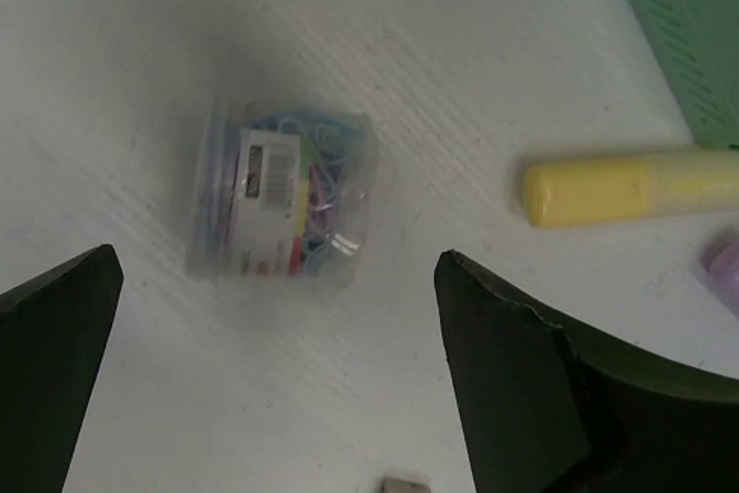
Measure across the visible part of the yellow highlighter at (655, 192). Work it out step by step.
True size ~ 2.2 cm
Opposite edges: (652, 155), (658, 215)
Apparent size = sqrt((658 - 652)**2 + (215 - 155)**2) = 60 px
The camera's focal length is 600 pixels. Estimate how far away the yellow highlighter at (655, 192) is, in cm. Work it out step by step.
Distance = focal length * true size / apparent size = 600 * 2.2 / 60 = 22.0 cm
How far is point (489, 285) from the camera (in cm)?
11.7
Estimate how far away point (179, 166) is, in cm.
21.9
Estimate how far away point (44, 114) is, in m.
0.213
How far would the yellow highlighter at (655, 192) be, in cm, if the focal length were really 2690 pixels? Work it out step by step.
Distance = focal length * true size / apparent size = 2690 * 2.2 / 60 = 98.6 cm
